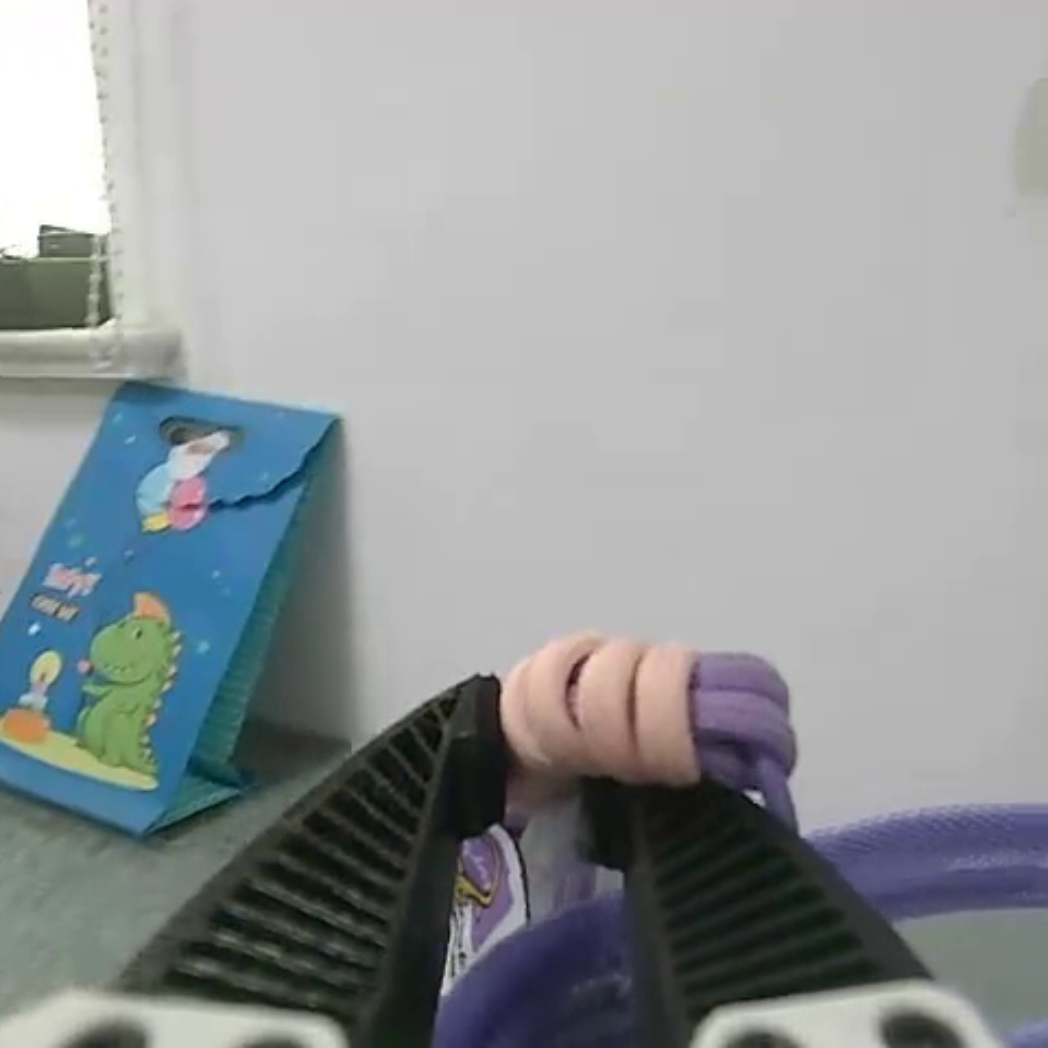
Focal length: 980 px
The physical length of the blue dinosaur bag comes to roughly 261 mm.
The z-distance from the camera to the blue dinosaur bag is 593 mm.
